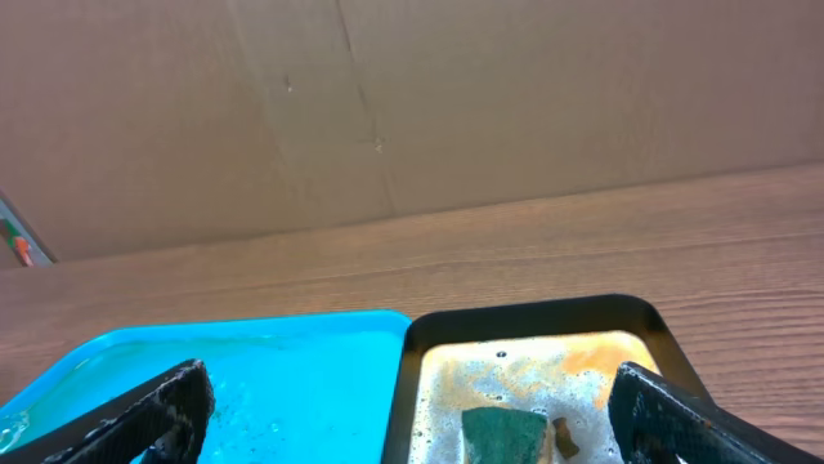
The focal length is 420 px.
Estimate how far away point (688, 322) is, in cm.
33.4
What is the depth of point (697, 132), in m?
0.524
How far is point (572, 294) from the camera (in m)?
0.398
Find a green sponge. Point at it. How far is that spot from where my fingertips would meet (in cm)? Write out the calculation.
Where the fingertips would meet: at (407, 383), depth ≈ 9.5 cm
Green sponge: at (506, 436), depth ≈ 24.7 cm
Forward = object depth - fingertip depth = 24.7 - 9.5 = 15.2 cm
Right of the fingertips ≈ 5.9 cm
Down from the fingertips ≈ 8.7 cm
Total distance = √(forward² + right² + down²) = √(15.2² + 5.9² + 8.7²) = 18.5 cm
